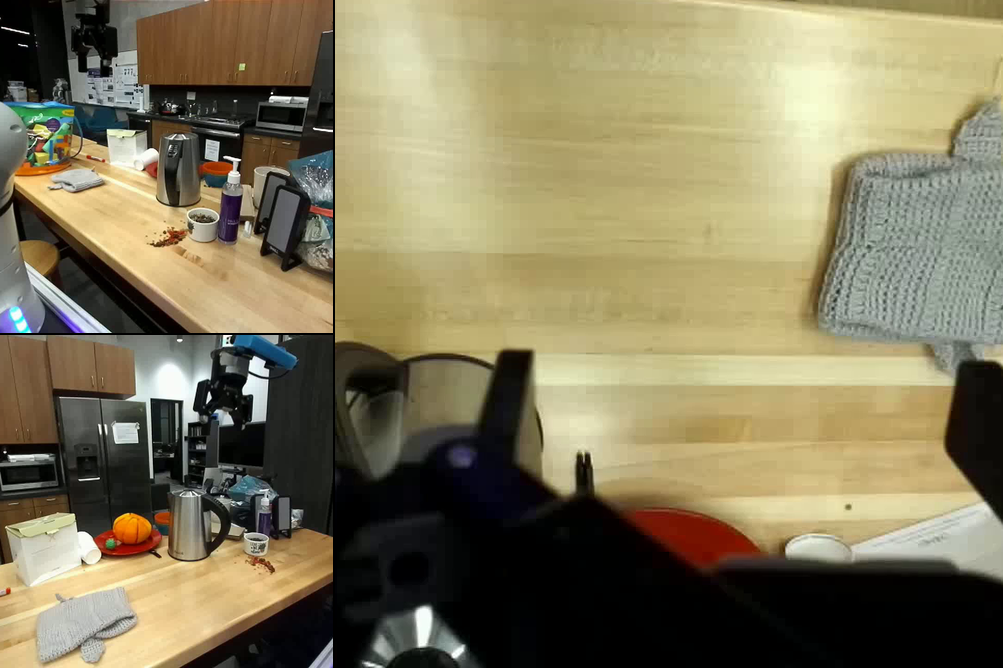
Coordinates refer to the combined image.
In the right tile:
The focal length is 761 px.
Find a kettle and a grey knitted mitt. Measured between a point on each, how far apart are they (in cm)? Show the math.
Kettle: pixel (447, 388), depth ≈ 52.8 cm
Grey knitted mitt: pixel (956, 248), depth ≈ 57.9 cm
Difference across the image ≈ 39.0 cm
Depth difference = 57.9 - 52.8 = 5.1 cm
Straight-line distance = √(difference across the image² + depth difference²) = √(39.0² + 5.1²) = 39.3 cm
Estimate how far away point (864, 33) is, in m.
0.53
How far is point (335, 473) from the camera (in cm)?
10.8
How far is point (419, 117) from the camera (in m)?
0.51
